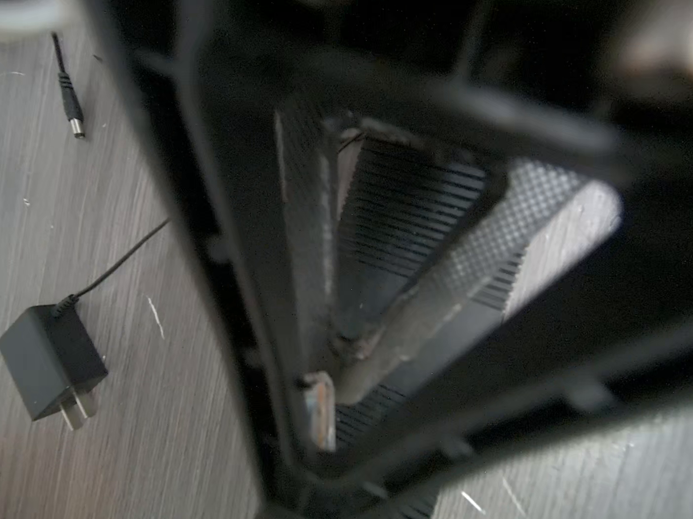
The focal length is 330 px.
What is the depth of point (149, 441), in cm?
18.9
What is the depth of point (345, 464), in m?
0.051
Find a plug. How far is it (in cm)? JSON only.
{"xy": [49, 353], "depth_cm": 17.9}
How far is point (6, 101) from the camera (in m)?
0.228
